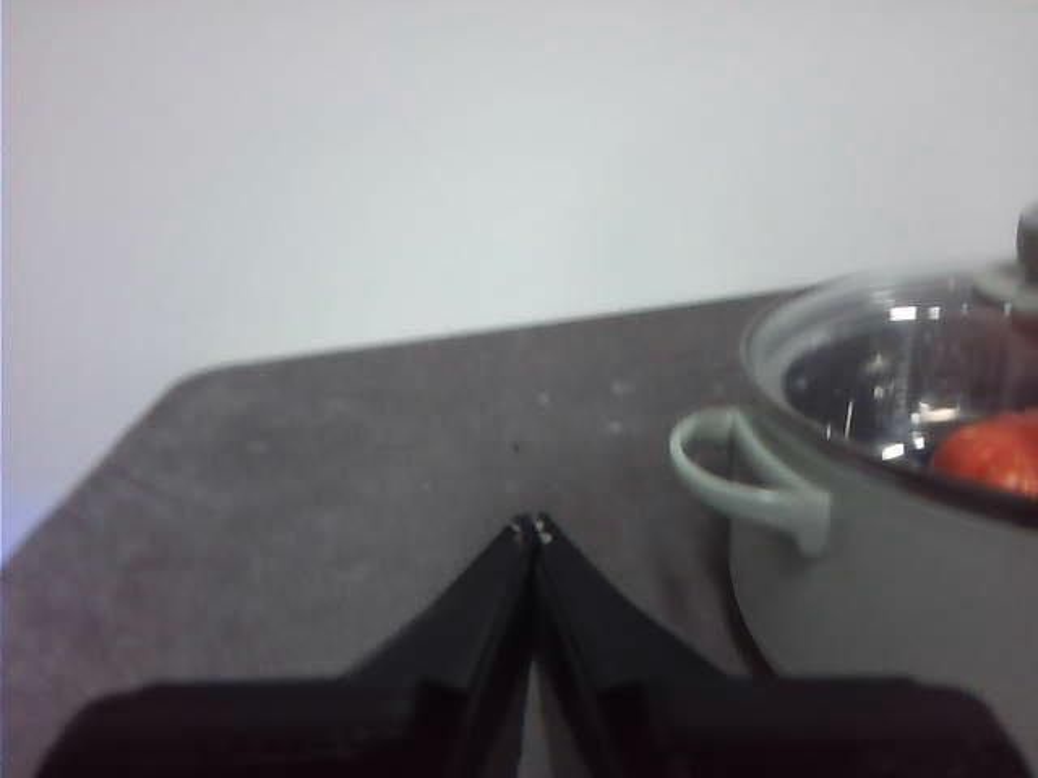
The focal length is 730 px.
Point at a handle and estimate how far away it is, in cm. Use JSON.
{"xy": [790, 506], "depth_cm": 25.1}
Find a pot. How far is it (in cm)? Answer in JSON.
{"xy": [884, 566], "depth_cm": 23.6}
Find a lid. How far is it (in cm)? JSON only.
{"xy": [878, 363], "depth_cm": 36.9}
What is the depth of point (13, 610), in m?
0.440
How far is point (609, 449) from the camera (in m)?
0.538
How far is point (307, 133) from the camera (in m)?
0.716
